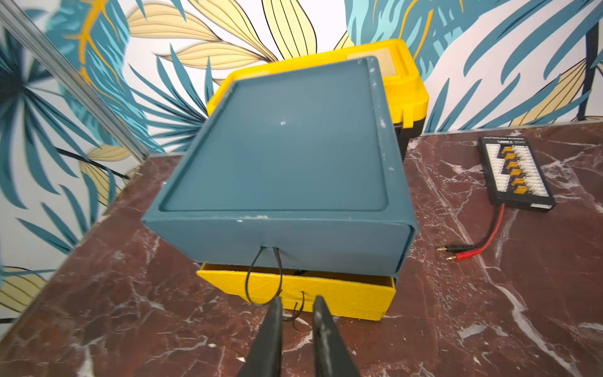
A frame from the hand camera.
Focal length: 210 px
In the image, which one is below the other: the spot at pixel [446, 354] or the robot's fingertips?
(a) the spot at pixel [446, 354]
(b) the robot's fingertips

a

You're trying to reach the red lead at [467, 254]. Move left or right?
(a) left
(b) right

b

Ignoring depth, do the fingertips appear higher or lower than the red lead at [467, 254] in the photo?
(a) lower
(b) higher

a

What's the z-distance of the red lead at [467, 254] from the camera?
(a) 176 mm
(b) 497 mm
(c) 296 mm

c

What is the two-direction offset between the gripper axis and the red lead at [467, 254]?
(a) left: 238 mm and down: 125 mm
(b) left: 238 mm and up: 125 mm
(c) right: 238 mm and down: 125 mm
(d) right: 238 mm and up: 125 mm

c

